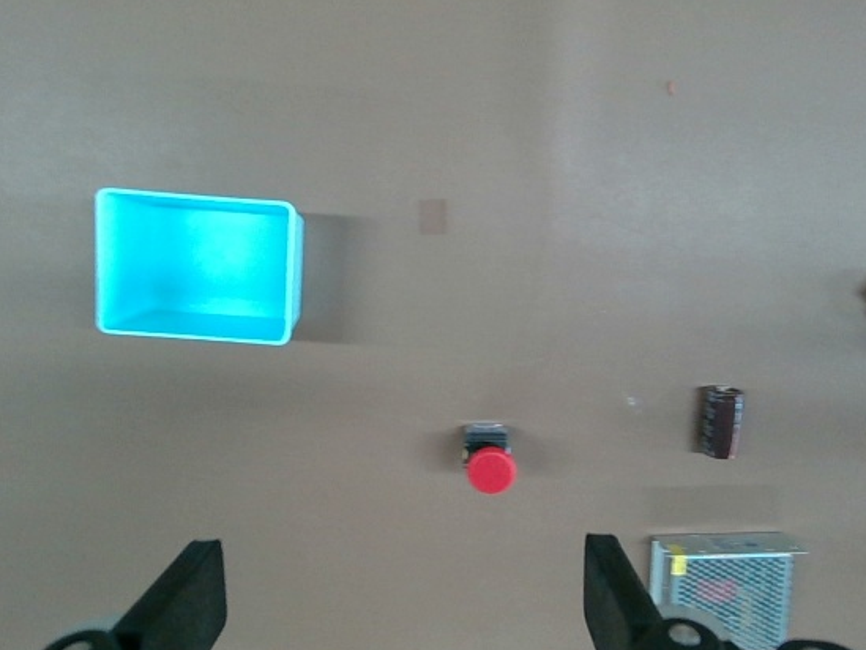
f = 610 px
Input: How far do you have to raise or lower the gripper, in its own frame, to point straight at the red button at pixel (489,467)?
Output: Down: 8.6 centimeters
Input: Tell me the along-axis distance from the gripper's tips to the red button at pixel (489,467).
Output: About 32.7 centimeters
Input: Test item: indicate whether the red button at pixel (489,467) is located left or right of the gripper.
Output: Right
